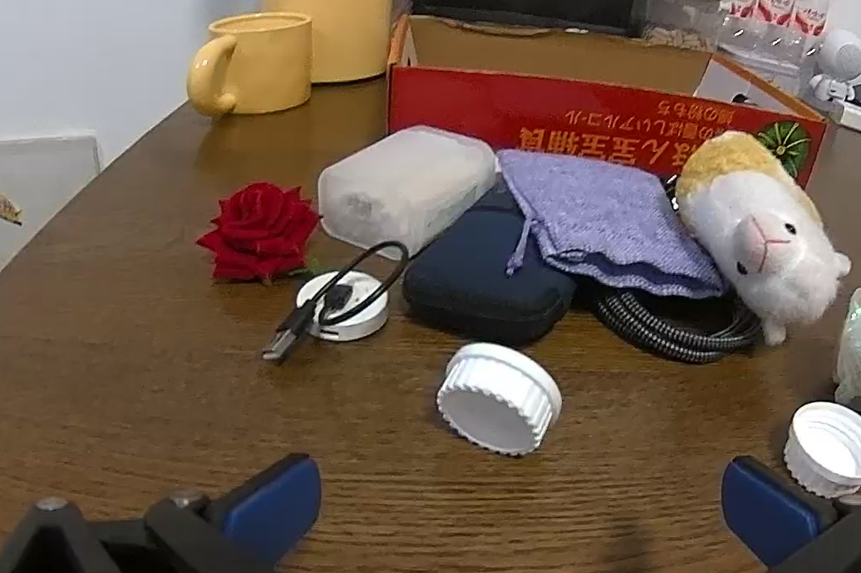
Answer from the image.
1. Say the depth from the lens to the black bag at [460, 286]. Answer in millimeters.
Approx. 249 mm.
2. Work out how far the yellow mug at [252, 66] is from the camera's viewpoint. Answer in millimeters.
Approx. 446 mm.
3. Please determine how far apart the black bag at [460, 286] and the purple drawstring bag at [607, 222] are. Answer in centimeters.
Approx. 7.9 cm.
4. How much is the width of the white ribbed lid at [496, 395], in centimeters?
Approx. 3.7 cm.
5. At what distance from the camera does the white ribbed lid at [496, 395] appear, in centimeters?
Approx. 18.9 cm.
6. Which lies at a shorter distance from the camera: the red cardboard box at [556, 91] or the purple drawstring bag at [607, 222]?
The purple drawstring bag.
